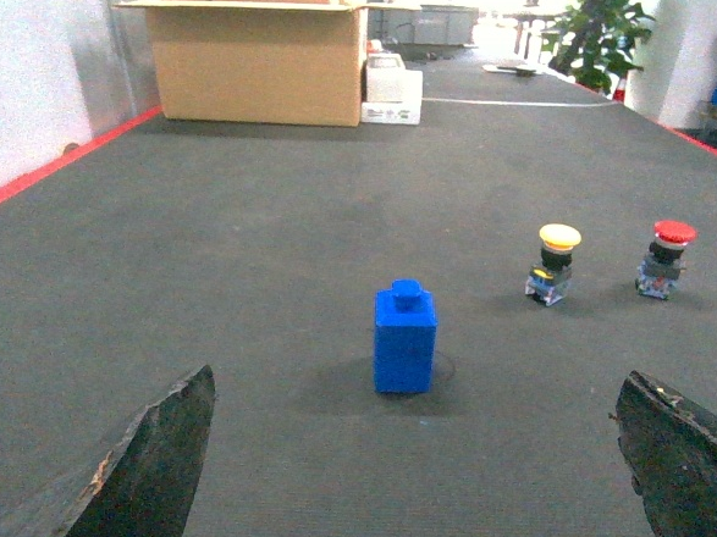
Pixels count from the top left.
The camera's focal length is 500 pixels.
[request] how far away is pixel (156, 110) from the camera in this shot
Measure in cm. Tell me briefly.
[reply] Depth: 126.8 centimeters.
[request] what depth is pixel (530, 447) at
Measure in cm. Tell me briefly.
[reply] Looks like 35.1 centimeters.
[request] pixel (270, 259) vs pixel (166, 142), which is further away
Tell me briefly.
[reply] Probably pixel (166, 142).
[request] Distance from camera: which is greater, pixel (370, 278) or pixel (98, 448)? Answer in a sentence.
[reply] Pixel (370, 278) is farther.
